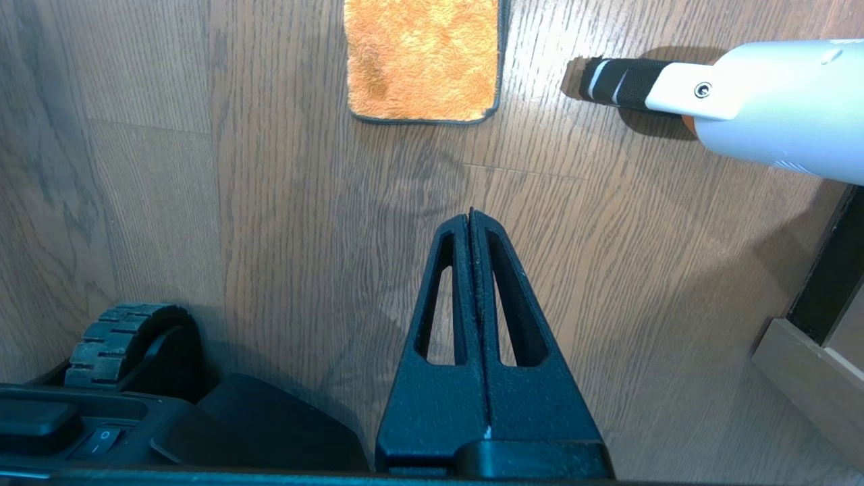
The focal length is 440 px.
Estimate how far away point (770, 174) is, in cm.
42.3
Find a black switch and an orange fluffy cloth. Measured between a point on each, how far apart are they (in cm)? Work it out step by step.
Black switch: at (106, 434), depth ≈ 32.7 cm
Orange fluffy cloth: at (424, 42), depth ≈ 38.6 cm
Offset in the image plane ≈ 40.5 cm
Depth offset = 38.6 - 32.7 = 5.9 cm
Straight-line distance = √(offset in the image plane² + depth offset²) = √(40.5² + 5.9²) = 40.9 cm
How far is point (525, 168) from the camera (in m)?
0.429
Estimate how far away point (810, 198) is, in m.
0.429
